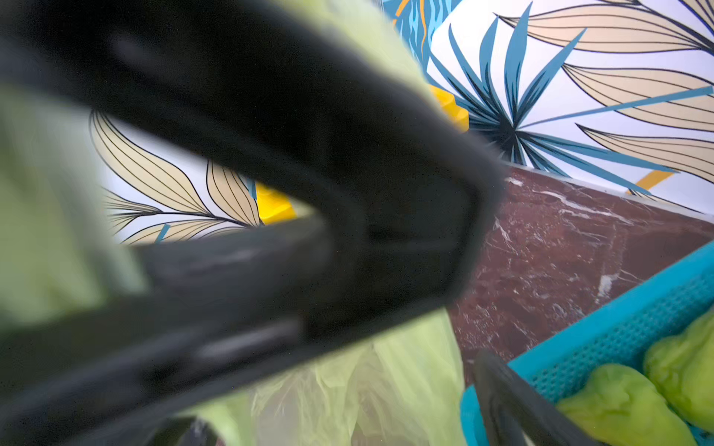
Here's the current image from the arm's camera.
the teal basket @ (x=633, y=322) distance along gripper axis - 10 cm
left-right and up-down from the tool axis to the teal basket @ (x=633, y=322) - right: 26 cm, down: 9 cm
